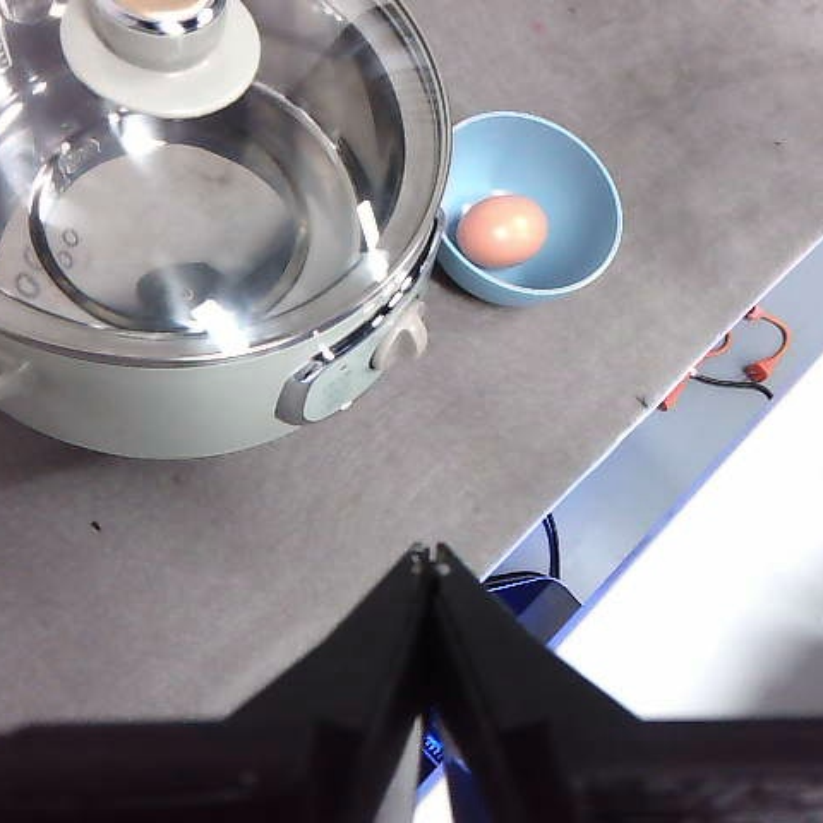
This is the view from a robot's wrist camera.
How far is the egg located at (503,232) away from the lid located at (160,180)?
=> 19.0 centimetres
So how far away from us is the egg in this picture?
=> 45.0 centimetres
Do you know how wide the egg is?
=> 5.5 centimetres
